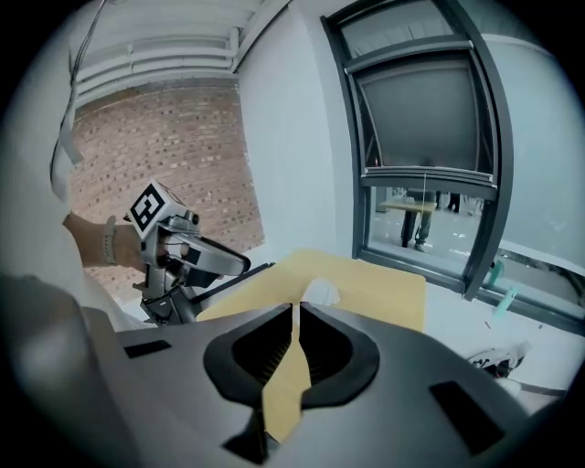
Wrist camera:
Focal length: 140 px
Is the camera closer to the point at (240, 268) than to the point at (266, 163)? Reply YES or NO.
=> YES
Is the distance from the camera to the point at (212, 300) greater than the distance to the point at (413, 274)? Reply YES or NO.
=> YES
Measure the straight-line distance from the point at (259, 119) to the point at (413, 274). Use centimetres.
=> The distance is about 161.8 cm.
